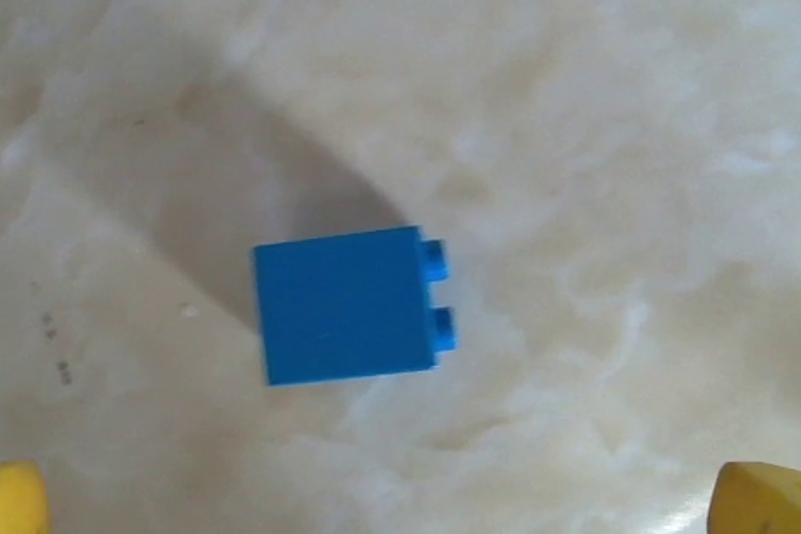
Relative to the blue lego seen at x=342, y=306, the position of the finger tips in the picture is lower.
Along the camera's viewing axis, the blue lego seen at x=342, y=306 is 14.9 cm out.
